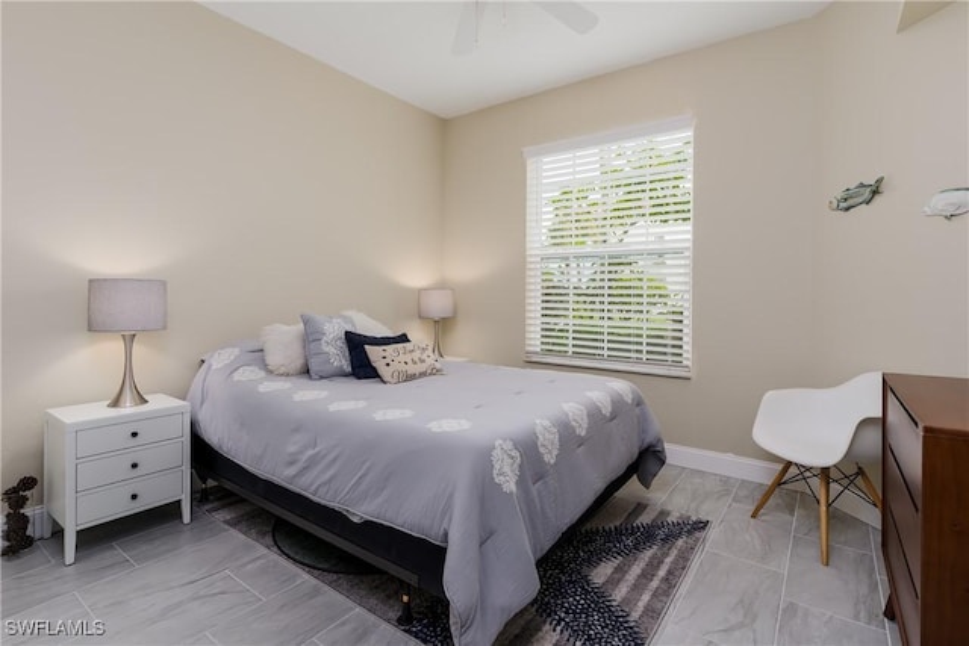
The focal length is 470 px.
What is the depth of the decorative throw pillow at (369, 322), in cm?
325.6
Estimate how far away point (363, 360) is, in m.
2.730
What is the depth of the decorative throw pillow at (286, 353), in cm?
273.8
